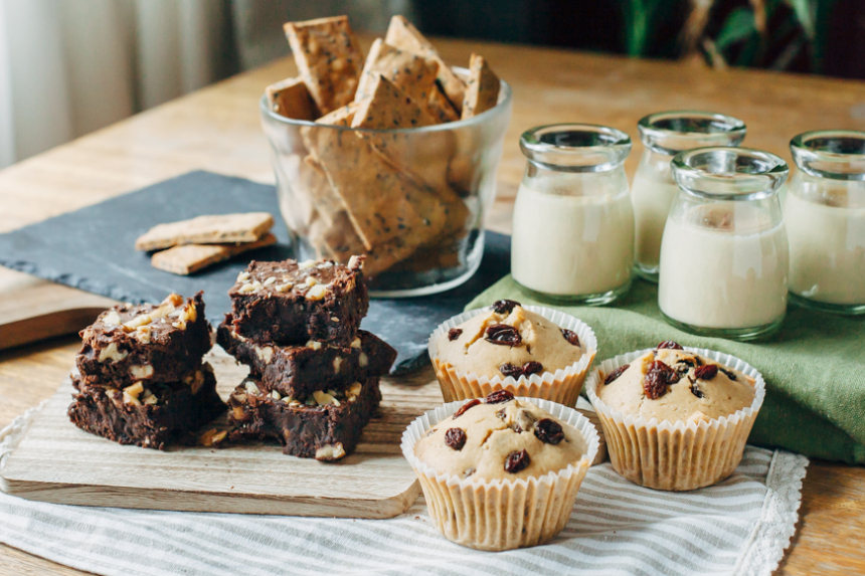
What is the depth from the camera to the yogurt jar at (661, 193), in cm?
77.0
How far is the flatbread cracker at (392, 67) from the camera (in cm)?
79.9
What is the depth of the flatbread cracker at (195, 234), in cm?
87.6
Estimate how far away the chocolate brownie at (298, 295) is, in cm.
69.0
